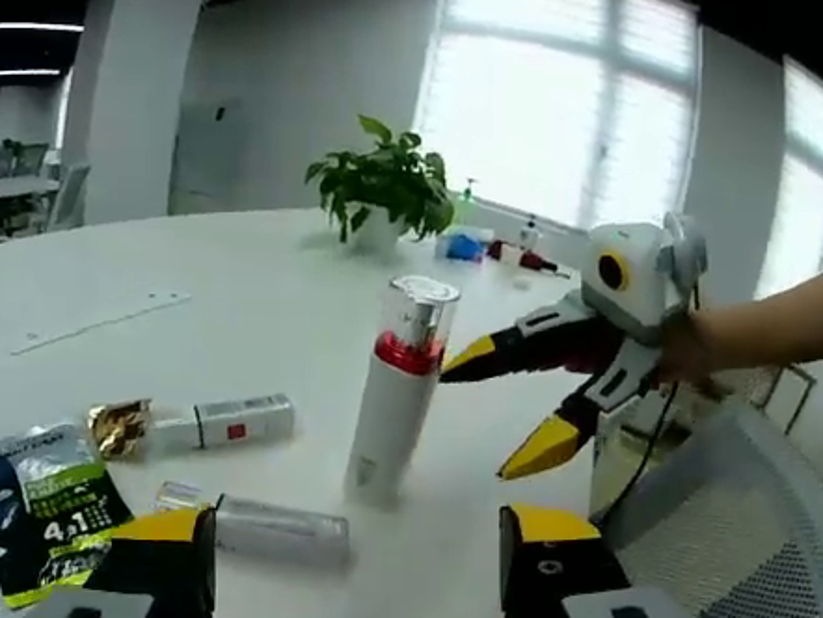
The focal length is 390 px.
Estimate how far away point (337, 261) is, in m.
0.90
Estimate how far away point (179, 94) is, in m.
2.49
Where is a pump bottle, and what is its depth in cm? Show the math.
Position in the image: (397, 388)
Edges: (365, 381), (430, 397)
Size in pixels = sqrt((430 - 365)^2 + (397 - 381)^2) = 67 px
Real size: about 4.2 cm
Distance = focal length * real size / size in pixels = 390 * 4.2 / 67 = 24.4 cm
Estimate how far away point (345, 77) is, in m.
2.49
